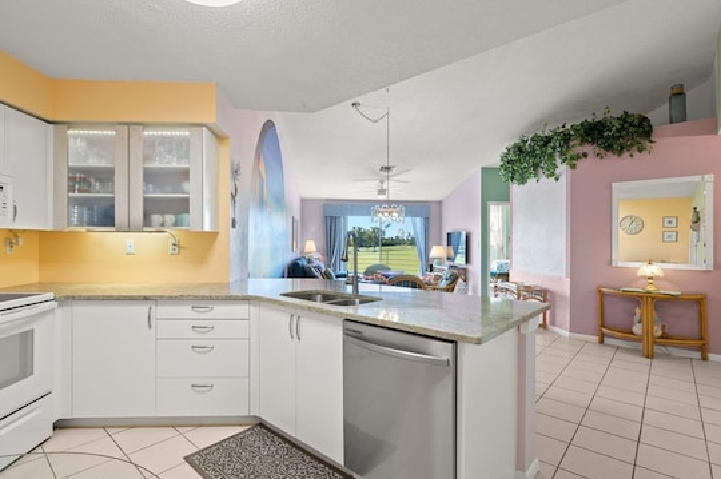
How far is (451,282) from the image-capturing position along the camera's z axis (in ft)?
15.7

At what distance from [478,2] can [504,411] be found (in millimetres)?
1859

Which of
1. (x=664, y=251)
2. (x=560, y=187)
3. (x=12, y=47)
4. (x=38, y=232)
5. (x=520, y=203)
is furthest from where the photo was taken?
(x=520, y=203)

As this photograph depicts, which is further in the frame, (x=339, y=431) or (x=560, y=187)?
(x=560, y=187)

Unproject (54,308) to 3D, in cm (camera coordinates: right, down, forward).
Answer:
(-178, 40, 200)

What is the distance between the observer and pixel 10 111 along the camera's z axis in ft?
6.81

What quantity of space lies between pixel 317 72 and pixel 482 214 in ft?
18.4

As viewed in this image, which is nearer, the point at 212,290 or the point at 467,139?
the point at 212,290

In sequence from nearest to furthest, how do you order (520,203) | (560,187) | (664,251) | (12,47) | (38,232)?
(12,47) → (38,232) → (664,251) → (560,187) → (520,203)

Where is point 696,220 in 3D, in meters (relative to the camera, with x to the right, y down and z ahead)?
(3.54, -0.19, 3.91)

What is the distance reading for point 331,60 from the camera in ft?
7.26

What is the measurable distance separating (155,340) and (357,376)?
133cm

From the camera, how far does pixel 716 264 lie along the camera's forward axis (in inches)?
151

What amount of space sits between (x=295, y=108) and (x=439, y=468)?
2672mm

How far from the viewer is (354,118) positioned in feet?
15.8

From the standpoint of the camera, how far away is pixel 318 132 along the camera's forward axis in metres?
5.35

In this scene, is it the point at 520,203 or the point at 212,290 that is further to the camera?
the point at 520,203

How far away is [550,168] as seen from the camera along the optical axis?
474cm

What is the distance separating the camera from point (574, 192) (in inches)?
181

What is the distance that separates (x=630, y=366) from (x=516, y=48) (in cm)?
324

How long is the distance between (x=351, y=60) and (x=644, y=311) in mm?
3978

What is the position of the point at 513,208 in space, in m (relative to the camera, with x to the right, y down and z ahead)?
(2.49, -0.50, 5.96)

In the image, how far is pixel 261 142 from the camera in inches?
159
